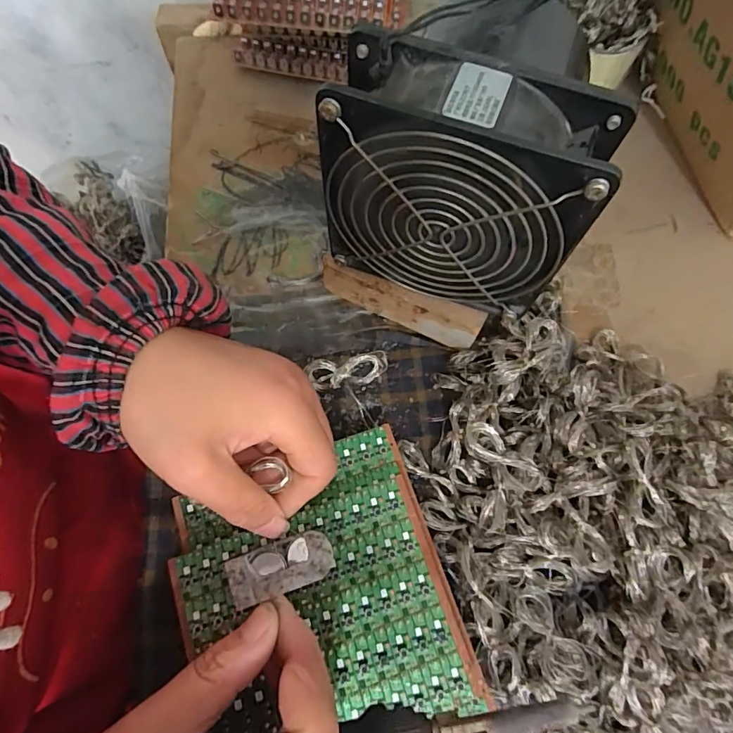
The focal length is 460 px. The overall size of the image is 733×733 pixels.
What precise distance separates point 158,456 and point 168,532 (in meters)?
0.103

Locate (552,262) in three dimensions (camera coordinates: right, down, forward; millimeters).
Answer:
(86, -48, 212)

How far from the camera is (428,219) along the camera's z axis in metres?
0.215

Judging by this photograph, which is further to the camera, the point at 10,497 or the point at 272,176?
the point at 272,176

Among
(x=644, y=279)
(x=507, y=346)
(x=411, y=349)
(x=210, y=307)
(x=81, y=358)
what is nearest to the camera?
(x=81, y=358)

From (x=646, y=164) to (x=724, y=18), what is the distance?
117 millimetres

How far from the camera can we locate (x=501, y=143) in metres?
0.165

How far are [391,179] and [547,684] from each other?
24.9 centimetres

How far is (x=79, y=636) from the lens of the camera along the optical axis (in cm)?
26.8

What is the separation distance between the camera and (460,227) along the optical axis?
8.28 inches

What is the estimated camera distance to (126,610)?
295 mm

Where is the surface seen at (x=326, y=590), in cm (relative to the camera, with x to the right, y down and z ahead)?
(-2.0, 11.2, 22.9)

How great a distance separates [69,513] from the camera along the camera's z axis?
275mm

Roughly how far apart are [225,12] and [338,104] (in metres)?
0.222

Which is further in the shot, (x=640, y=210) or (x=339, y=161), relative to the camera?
(x=640, y=210)

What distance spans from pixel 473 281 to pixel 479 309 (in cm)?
3.3

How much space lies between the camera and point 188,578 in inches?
9.03

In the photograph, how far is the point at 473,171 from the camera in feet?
0.586

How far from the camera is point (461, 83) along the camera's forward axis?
0.174m

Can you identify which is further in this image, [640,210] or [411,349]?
[640,210]

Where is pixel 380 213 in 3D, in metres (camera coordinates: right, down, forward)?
(0.007, -0.075, 0.223)

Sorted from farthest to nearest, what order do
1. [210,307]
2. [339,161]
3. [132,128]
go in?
[132,128] → [210,307] → [339,161]

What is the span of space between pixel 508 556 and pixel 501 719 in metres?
0.100
